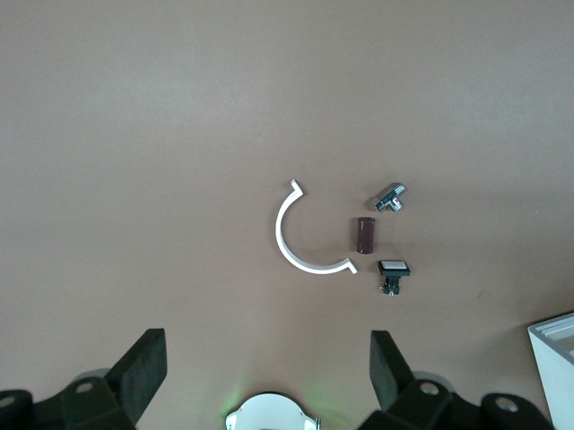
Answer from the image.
Which of these two is further from the camera: pixel (x=500, y=120), pixel (x=312, y=375)?
Pixel (x=312, y=375) is the farther one.
Give me the depth of pixel (x=100, y=166). Measure in mm.
I'd say 617mm.
What depth does the camera see pixel (x=99, y=71) at? Measure in mm.
It's 580mm away.
Depth reading at pixel (x=78, y=163)? Measure in mm.
Roughly 617mm from the viewpoint.
I'd like the distance from the camera to pixel (x=47, y=105). Measure in mm.
596mm, roughly.
Distance, pixel (x=99, y=71) to pixel (x=500, y=120)? Measure in mm.
Looks like 678mm.
Pixel (x=298, y=188) — depth? Measure in mm.
The camera is 599mm from pixel (x=298, y=188).
